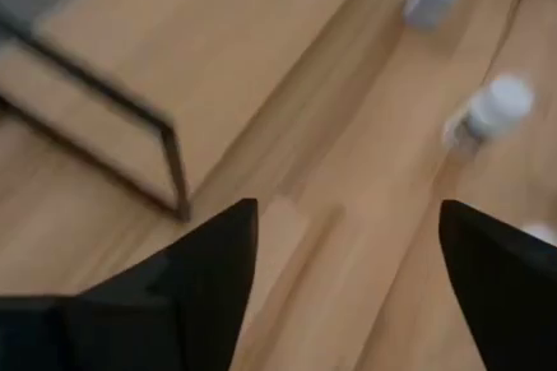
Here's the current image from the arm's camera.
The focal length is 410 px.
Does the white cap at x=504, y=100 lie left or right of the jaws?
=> Right, judging by the image.
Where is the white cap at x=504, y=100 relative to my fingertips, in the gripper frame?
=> Move the gripper 159 mm right, 30 mm down and 276 mm forward.
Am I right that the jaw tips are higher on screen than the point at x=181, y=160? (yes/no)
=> No.
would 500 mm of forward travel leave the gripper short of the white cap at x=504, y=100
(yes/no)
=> no
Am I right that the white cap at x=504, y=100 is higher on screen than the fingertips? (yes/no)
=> Yes.
